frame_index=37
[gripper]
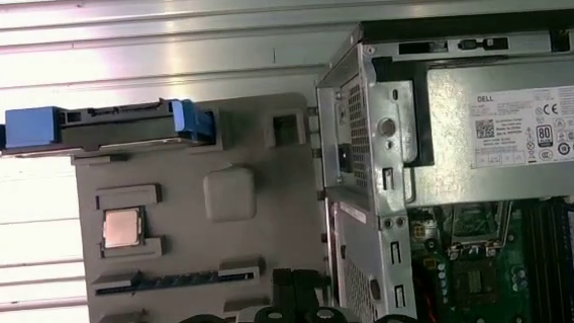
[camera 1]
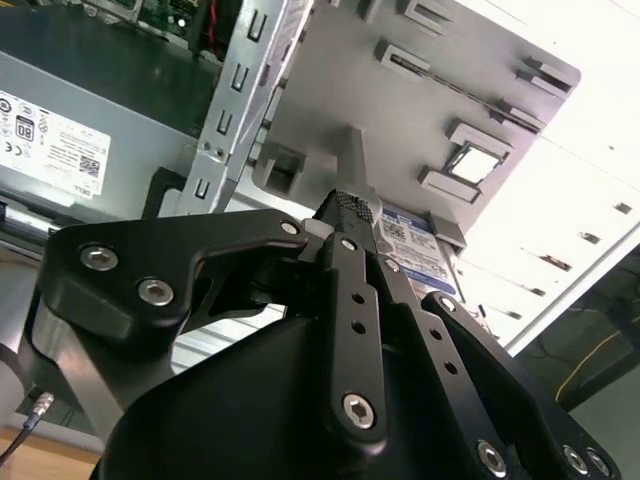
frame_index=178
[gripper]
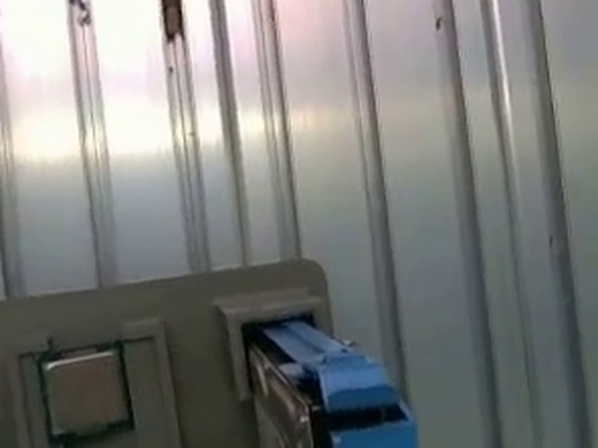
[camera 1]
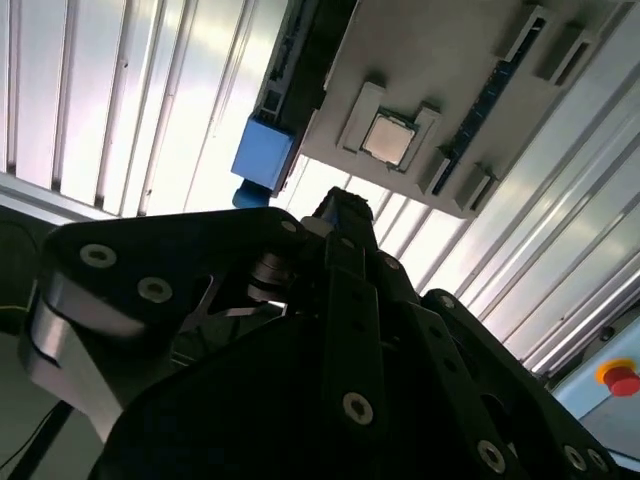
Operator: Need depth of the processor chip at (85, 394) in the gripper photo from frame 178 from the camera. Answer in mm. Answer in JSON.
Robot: {"estimate_mm": 325}
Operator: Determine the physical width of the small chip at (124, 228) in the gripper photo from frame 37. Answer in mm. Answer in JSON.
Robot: {"estimate_mm": 33}
